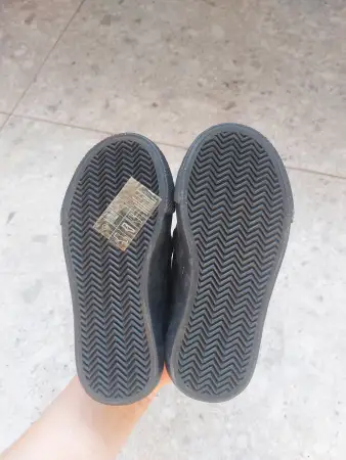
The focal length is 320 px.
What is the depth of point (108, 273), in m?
0.248
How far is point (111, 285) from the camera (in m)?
0.248
